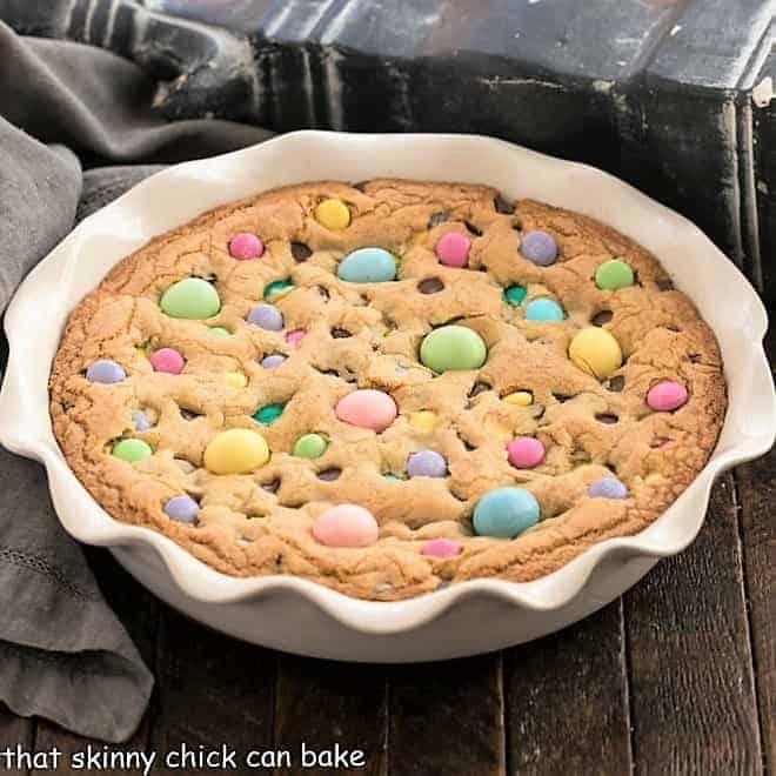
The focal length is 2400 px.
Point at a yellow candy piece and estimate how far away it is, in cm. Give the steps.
Location: (236, 452)
Opposite edges: (205, 457), (267, 447)
Apparent size = √((267 - 205)² + (457 - 447)²) = 63 px
True size ≈ 2.2 cm
Distance from the camera = focal length × true size / apparent size = 2400 × 2.2 / 63 = 83.8 cm
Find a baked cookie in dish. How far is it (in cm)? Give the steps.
Location: (388, 387)
Opposite edges: (54, 387), (722, 387)
Apparent size = 722 - 54 = 668 px
True size ≈ 23.4 cm
Distance from the camera = focal length × true size / apparent size = 2400 × 23.4 / 668 = 84.1 cm
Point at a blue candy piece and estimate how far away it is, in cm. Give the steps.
Location: (506, 513)
Opposite edges: (473, 522), (537, 503)
Apparent size = √((537 - 473)² + (522 - 503)²) = 67 px
True size ≈ 2.2 cm
Distance from the camera = focal length × true size / apparent size = 2400 × 2.2 / 67 = 78.8 cm
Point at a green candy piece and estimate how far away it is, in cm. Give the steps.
Location: (453, 349)
Opposite edges: (421, 349), (486, 348)
Apparent size = √((486 - 421)² + (349 - 348)²) = 65 px
True size ≈ 2.3 cm
Distance from the camera = focal length × true size / apparent size = 2400 × 2.3 / 65 = 84.9 cm
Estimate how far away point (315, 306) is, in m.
0.872
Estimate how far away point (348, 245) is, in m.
0.907
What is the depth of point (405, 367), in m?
0.853
